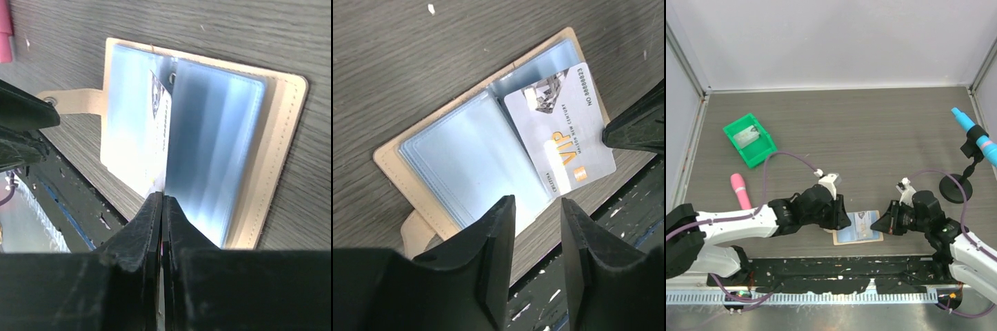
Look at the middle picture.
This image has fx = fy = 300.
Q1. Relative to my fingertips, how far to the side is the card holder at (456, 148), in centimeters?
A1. left 4.8

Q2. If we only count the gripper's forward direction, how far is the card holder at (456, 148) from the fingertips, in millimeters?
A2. 41

